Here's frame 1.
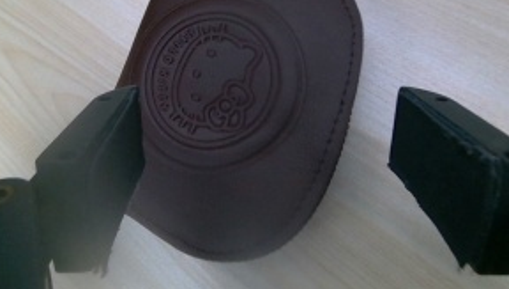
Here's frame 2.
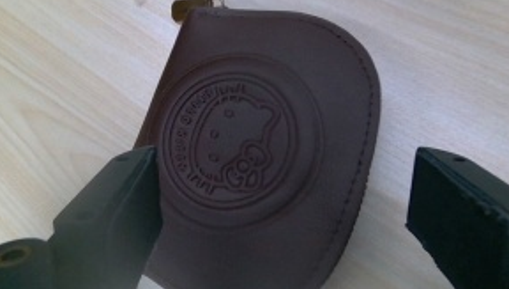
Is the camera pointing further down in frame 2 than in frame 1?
no
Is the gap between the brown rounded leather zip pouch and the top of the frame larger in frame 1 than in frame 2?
no
